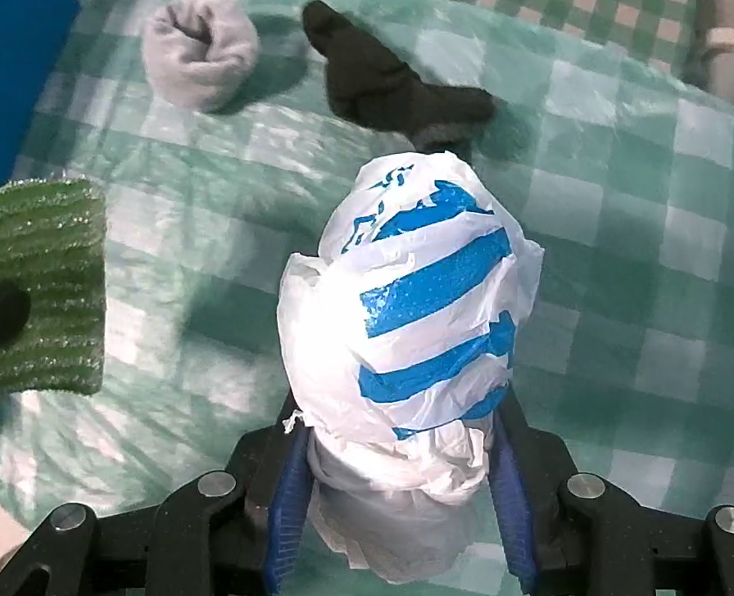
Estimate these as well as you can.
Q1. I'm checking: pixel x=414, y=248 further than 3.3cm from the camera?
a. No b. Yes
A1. b

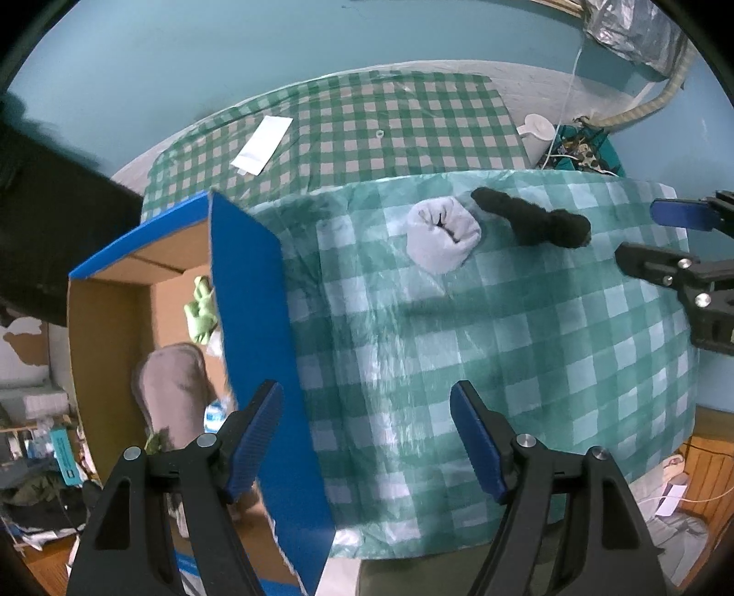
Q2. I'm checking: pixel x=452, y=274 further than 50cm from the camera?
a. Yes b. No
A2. b

